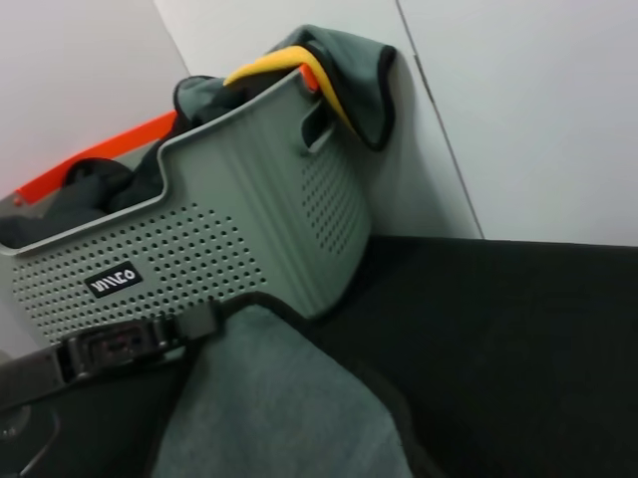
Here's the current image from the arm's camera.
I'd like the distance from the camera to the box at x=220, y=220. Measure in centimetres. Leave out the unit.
48.1
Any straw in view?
no
